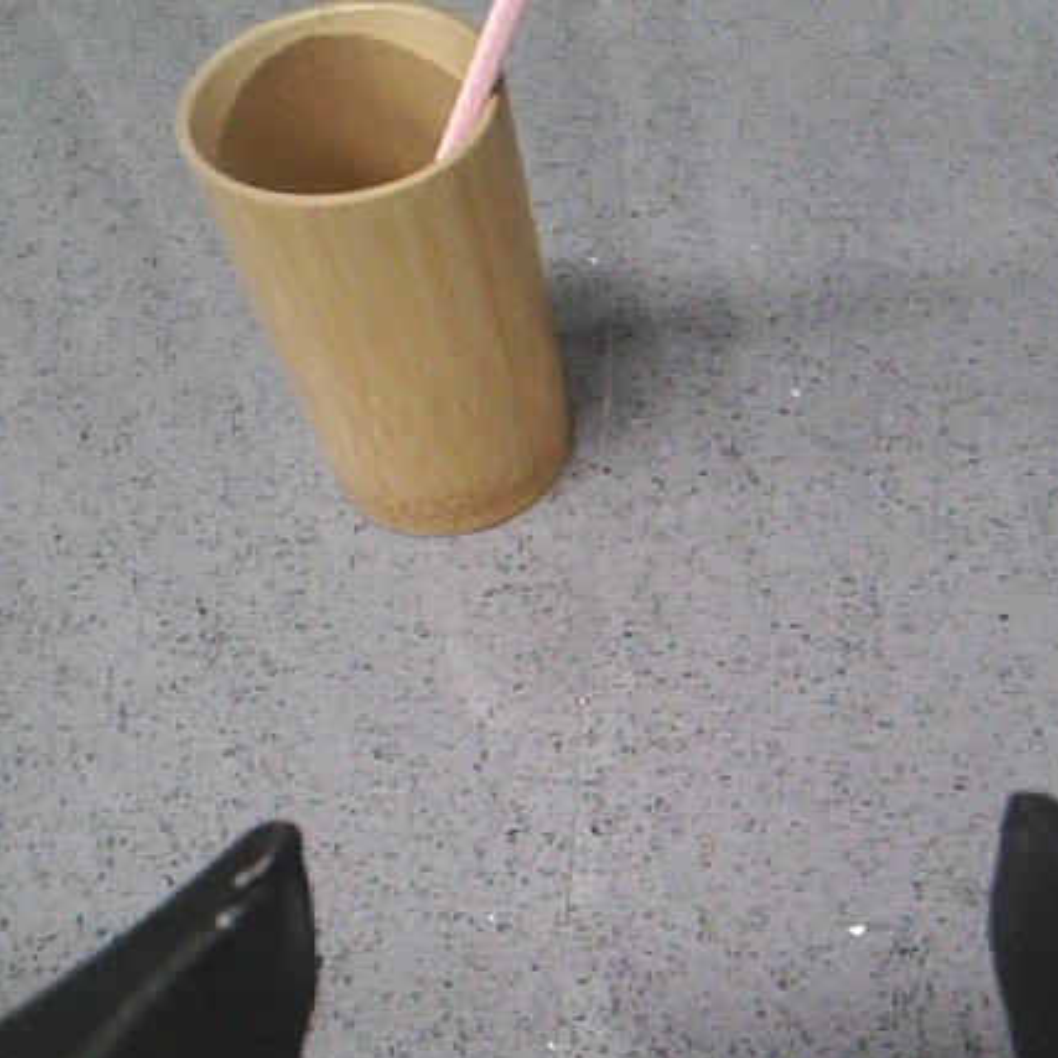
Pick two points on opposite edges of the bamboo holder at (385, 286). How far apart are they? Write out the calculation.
Actual size ≈ 7.4 cm
Edge pixels: (267, 326), (529, 203)
Apparent size = √((529 - 267)² + (326 - 203)²) = 289 px
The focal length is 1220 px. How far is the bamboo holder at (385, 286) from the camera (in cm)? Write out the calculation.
Distance = focal length · actual size / apparent size = 1220 · 7.4 / 289 = 31.2 cm
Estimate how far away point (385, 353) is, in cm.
31.1
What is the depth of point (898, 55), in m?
0.51
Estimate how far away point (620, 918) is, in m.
0.31
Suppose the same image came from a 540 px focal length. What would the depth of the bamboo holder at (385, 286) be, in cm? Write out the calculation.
Distance = focal length · actual size / apparent size = 540 · 7.4 / 289 = 13.8 cm
